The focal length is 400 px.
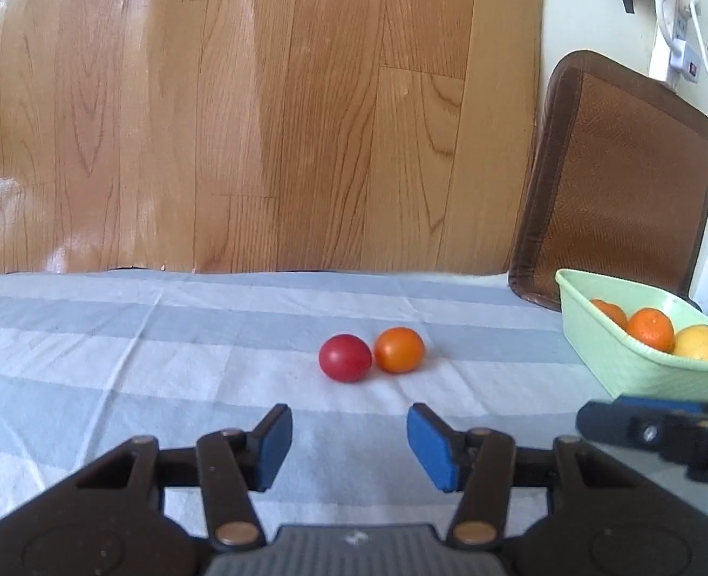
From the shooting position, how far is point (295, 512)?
0.476ft

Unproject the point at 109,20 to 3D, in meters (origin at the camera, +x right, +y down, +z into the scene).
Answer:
(-0.252, -0.285, 0.291)

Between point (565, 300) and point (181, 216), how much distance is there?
14.98 inches

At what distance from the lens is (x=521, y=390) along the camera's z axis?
241 mm

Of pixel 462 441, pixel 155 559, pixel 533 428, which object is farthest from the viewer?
pixel 533 428

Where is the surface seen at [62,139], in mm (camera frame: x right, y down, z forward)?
(-319, -171, 335)

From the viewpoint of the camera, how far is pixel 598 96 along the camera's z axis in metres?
0.356

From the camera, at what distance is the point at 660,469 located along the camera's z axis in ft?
0.555

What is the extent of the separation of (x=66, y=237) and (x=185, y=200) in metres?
0.152

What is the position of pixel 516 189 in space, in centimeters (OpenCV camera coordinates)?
(18.3, -11.3, 42.1)

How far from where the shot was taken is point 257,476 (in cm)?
9.4

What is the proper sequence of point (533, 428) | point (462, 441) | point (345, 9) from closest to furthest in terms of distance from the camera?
point (462, 441)
point (533, 428)
point (345, 9)

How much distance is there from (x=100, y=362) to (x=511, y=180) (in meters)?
0.426

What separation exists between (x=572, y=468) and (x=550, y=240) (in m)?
0.423

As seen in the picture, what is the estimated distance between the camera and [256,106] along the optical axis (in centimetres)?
35.8

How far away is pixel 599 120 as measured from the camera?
0.371 metres

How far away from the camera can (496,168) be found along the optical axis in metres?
0.409

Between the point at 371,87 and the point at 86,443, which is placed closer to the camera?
the point at 86,443

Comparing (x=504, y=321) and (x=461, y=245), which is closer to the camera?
(x=504, y=321)

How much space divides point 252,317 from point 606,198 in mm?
431

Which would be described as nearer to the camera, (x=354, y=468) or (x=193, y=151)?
(x=354, y=468)

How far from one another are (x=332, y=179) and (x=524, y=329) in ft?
0.772

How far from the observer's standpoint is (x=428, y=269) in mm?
452
